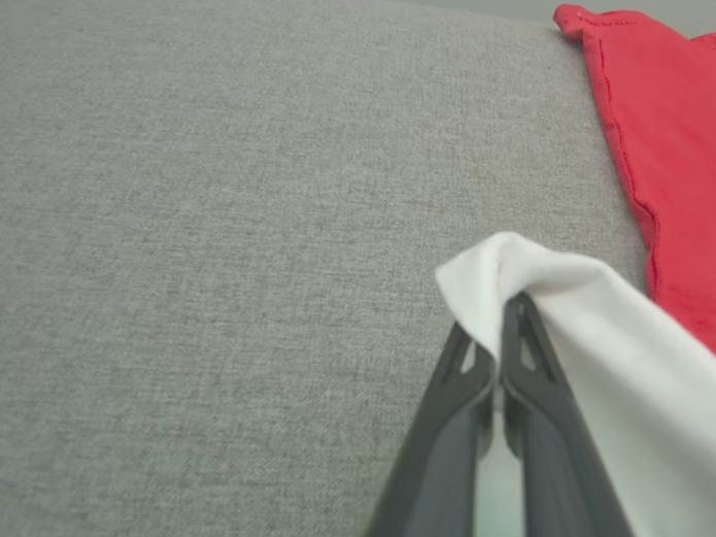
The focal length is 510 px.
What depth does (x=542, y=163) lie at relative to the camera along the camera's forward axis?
196mm

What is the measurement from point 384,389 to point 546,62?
8.15 inches

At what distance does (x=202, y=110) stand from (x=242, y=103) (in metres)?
0.016

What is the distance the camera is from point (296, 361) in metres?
0.147

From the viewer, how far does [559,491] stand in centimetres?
6.0

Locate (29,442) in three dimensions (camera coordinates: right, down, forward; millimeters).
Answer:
(-79, 43, 140)

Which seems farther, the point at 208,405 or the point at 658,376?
the point at 208,405

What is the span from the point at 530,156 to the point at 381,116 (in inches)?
2.57

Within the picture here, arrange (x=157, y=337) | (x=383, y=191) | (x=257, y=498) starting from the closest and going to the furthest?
(x=257, y=498) < (x=157, y=337) < (x=383, y=191)

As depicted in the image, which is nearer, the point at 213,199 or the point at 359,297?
the point at 359,297

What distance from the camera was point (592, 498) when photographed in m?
0.058

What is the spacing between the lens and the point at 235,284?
0.165 meters

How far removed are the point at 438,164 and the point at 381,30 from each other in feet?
0.402

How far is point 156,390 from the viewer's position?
146 millimetres

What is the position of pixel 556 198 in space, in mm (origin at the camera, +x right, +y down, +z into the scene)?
(76, -28, 183)

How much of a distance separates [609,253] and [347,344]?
96 mm

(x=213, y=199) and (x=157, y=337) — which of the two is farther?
(x=213, y=199)

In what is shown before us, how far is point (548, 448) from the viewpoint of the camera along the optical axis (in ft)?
0.215

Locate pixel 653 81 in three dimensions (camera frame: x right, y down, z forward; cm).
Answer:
(14.9, -9.6, 23.0)

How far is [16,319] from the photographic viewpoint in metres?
0.163

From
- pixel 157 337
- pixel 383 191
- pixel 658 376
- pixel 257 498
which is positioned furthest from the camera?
pixel 383 191

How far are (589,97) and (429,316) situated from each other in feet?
0.512

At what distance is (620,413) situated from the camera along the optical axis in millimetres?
103
